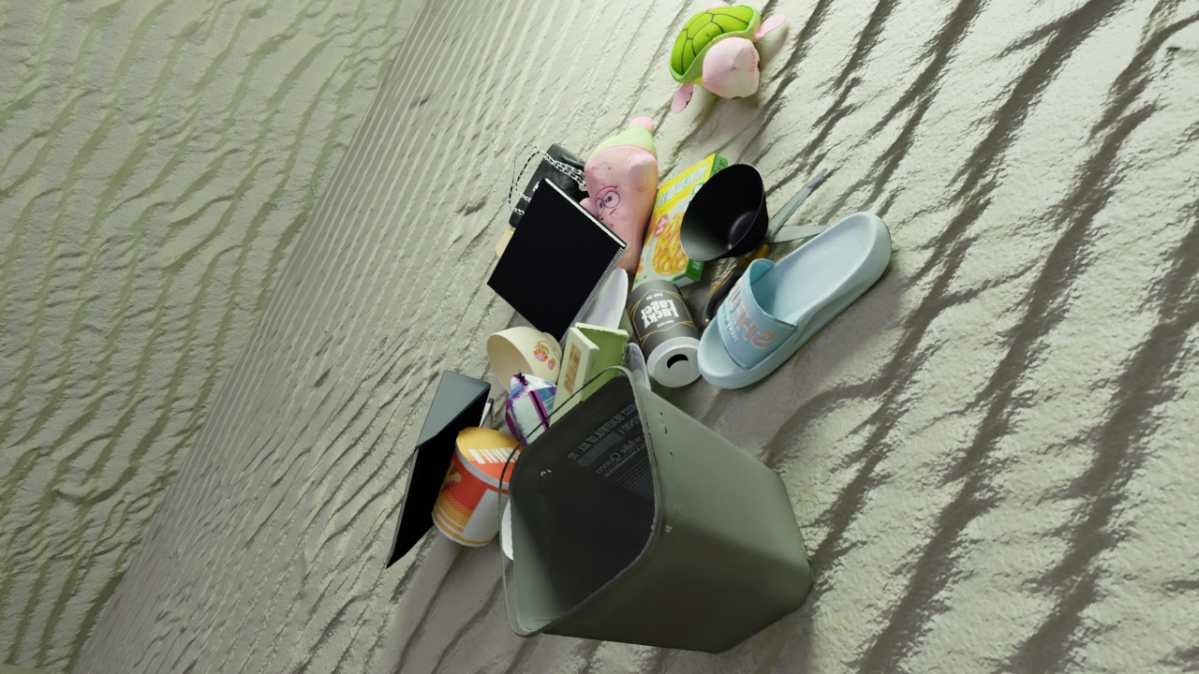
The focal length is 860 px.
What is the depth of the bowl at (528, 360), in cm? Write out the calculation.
Endpoints: (487, 355), (561, 355)
True span ~ 10.6 cm
Span in pixels = 561 - 487 = 74 px
Distance = focal length * true span / span in pixels = 860 * 10.6 / 74 = 123.2 cm
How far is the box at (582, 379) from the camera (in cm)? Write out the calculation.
Endpoints: (580, 323), (559, 426)
True span ~ 12.6 cm
Span in pixels = sqrt((580 - 559)**2 + (426 - 323)**2) = 105 px
Distance = focal length * true span / span in pixels = 860 * 12.6 / 105 = 103.2 cm
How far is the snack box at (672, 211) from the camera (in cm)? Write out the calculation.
Endpoints: (715, 153), (681, 287)
True span ~ 17.8 cm
Span in pixels = sqrt((715 - 681)**2 + (287 - 153)**2) = 138 px
Distance = focal length * true span / span in pixels = 860 * 17.8 / 138 = 110.9 cm
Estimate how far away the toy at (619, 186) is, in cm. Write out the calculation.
Endpoints: (644, 116), (630, 274)
True span ~ 22.2 cm
Span in pixels = sqrt((644 - 630)**2 + (274 - 116)**2) = 159 px
Distance = focal length * true span / span in pixels = 860 * 22.2 / 159 = 120.1 cm
